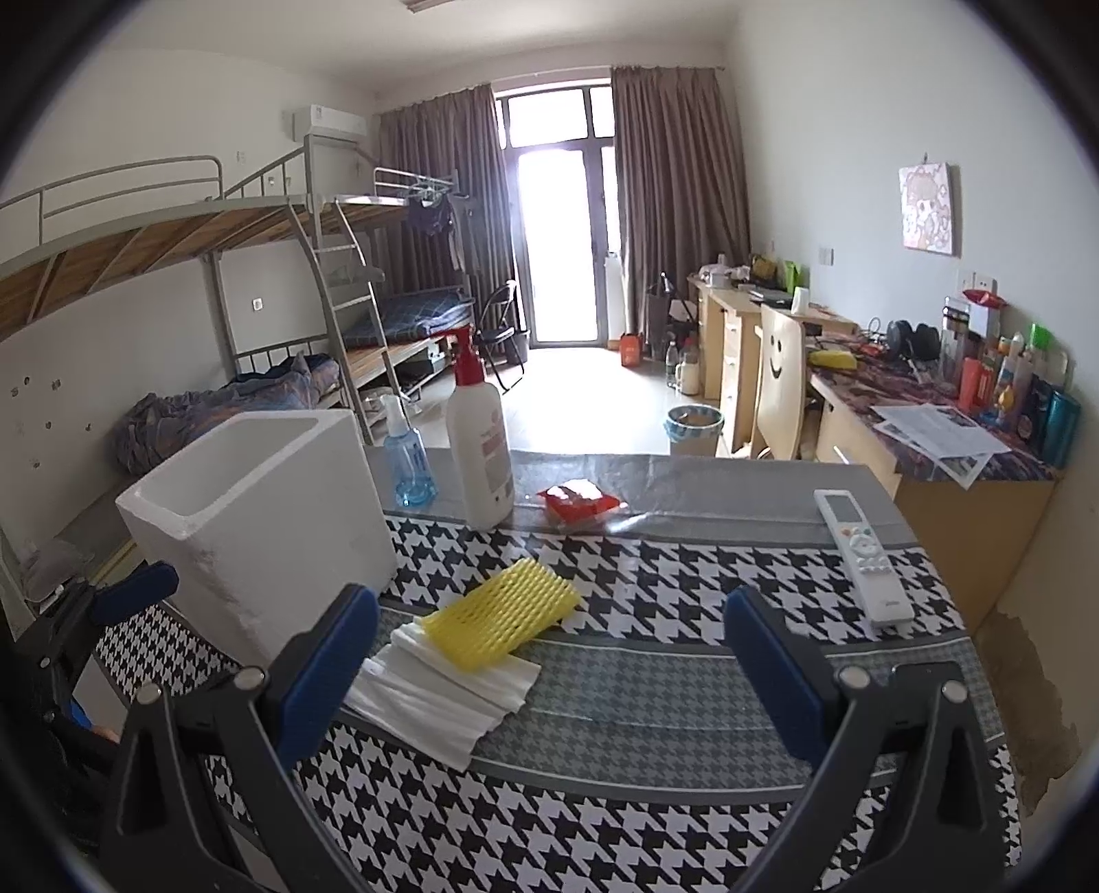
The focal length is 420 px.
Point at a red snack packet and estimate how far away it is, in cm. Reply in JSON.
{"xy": [581, 502], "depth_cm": 40.4}
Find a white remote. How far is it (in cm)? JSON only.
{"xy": [863, 557], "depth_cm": 29.6}
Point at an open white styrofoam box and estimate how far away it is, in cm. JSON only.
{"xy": [262, 516], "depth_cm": 21.8}
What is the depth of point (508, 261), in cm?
346.7
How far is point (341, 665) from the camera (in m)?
0.08
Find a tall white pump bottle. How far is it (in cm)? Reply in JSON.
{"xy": [481, 447], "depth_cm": 37.8}
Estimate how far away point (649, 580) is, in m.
0.34
